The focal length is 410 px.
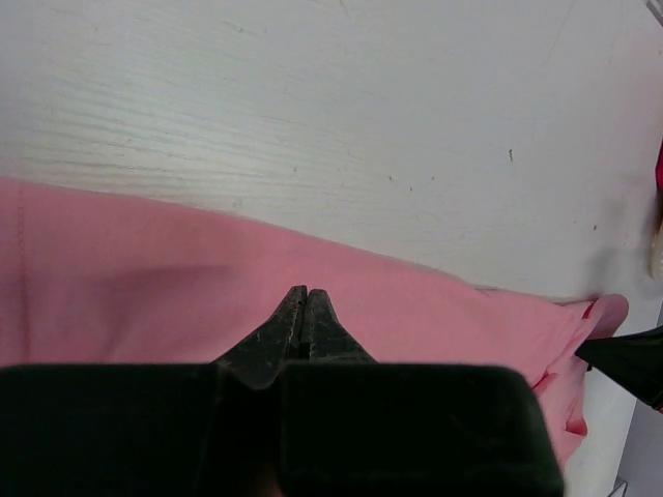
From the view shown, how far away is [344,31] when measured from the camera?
18.9cm

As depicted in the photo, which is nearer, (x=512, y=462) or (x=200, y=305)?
(x=512, y=462)

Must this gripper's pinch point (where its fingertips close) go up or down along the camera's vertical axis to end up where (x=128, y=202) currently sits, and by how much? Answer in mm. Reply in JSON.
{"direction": "up", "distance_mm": 35}

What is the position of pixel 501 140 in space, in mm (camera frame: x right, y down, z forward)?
(126, -80, 287)

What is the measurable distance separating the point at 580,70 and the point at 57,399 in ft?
1.376

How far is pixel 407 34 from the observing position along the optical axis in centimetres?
21.3

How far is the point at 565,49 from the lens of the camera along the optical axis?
0.314 meters

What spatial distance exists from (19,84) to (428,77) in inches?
7.54

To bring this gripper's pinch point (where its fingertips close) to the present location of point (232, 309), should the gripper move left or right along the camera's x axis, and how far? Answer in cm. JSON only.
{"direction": "left", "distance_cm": 3.2}

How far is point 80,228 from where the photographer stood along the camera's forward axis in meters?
0.136

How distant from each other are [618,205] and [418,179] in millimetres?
357

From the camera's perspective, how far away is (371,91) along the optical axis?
8.13 inches

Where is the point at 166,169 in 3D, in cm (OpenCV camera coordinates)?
(-6.0, -3.2, 15.4)

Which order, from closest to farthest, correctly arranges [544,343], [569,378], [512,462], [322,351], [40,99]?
[512,462] → [322,351] → [40,99] → [544,343] → [569,378]

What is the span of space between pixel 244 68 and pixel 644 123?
0.497 m

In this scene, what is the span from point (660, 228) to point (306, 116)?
614 millimetres

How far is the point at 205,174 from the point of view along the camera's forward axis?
0.163 m

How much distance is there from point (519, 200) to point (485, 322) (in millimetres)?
100

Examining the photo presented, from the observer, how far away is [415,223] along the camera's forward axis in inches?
9.71

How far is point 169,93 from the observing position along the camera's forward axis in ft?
0.488

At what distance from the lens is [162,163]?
15.2 centimetres

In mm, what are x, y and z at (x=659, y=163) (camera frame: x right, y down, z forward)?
(429, -114, 514)

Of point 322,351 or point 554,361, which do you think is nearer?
point 322,351

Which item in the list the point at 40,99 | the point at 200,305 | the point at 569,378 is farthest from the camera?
the point at 569,378

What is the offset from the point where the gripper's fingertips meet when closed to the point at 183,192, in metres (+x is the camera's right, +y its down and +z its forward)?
(-0.050, -0.040, 0.010)

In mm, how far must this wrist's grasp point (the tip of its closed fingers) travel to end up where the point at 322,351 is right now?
62

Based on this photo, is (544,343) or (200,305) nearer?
(200,305)
